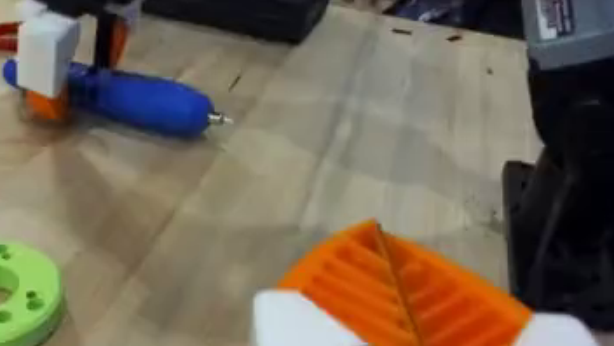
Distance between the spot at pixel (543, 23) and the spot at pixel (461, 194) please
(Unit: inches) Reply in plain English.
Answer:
Going straight from the spot at pixel (543, 23) to the spot at pixel (461, 194) covers 7.1 in.
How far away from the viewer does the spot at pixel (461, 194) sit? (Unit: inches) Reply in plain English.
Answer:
From where the picture was taken, the spot at pixel (461, 194) is about 22.1 in away.
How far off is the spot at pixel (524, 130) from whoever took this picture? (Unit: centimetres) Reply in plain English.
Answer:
Relative to the camera, the spot at pixel (524, 130) sits at a depth of 69.1 cm.
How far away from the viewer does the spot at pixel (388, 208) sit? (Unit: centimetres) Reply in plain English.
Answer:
In this image, the depth of the spot at pixel (388, 208) is roughly 52.4 cm.
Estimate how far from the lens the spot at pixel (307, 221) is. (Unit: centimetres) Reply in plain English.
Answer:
The distance between the lens and the spot at pixel (307, 221) is 49.2 cm.
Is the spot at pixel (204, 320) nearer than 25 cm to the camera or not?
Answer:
No.
